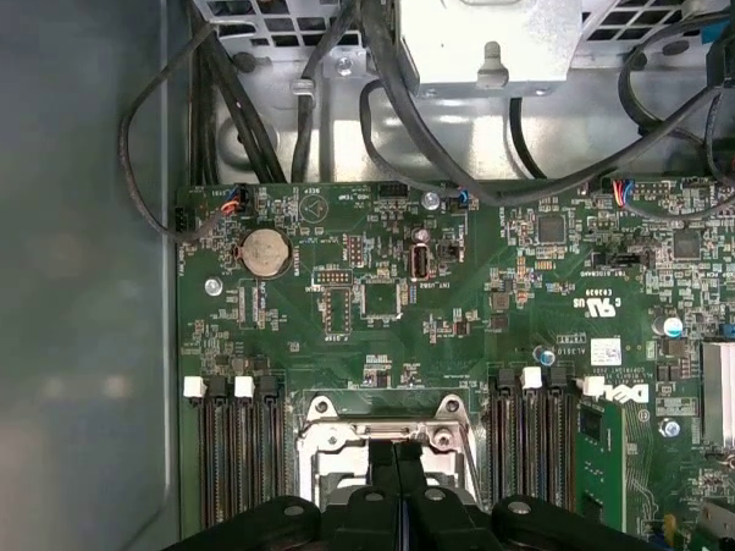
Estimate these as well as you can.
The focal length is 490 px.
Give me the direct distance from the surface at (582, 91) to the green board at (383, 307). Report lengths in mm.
137 millimetres
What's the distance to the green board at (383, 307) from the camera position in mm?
209 millimetres
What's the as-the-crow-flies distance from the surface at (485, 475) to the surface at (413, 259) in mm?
97 millimetres
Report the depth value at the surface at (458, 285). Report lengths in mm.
208 millimetres
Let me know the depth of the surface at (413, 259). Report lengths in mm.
195 millimetres
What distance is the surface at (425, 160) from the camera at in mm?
222 millimetres
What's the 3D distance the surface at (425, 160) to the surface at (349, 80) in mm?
52 millimetres
